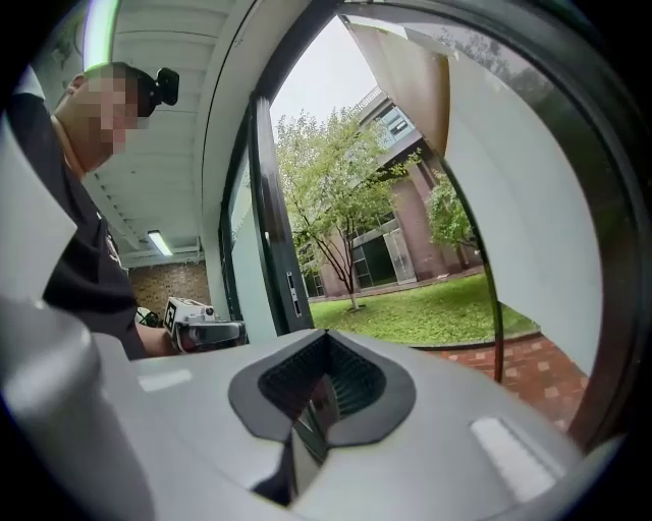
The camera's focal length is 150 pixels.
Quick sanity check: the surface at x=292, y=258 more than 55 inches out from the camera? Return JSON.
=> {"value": false}
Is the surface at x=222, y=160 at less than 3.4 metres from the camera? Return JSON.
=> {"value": true}
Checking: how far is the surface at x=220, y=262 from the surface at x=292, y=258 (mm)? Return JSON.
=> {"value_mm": 2864}
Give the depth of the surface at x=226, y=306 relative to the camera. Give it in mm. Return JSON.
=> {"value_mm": 2491}
